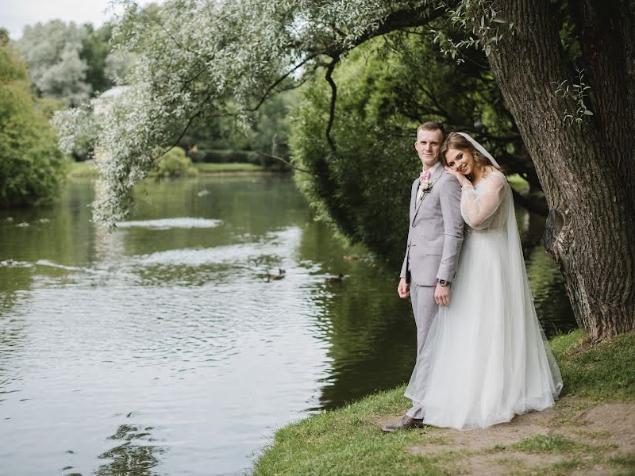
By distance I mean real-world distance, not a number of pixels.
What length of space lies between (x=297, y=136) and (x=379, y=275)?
4.45m

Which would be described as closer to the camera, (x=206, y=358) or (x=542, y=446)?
(x=542, y=446)

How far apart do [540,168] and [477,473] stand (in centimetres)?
381

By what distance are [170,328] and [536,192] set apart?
1564cm

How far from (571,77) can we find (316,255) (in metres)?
16.6

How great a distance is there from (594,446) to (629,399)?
3.67 feet

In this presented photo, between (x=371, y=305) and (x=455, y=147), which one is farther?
(x=371, y=305)

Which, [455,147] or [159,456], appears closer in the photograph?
[455,147]

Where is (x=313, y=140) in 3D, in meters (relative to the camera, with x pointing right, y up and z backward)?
(-0.10, 2.28, -16.94)

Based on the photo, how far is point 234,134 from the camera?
569 inches

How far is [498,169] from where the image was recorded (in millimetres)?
6364

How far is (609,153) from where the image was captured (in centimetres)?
791

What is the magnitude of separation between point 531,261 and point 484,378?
614 inches

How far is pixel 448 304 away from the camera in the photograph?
616 centimetres

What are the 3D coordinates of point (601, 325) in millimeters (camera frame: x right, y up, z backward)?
(3038, -939, -7798)

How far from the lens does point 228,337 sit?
44.1ft

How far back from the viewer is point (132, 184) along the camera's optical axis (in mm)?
13071

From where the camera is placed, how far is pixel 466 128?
16.2 m

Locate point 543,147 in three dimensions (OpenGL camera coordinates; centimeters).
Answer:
(237, 95, -764)

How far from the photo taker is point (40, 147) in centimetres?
4164

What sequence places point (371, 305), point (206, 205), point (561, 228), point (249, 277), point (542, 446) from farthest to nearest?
1. point (206, 205)
2. point (249, 277)
3. point (371, 305)
4. point (561, 228)
5. point (542, 446)

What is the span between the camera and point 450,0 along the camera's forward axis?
1103 centimetres

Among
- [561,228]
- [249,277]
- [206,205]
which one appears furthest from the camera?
[206,205]
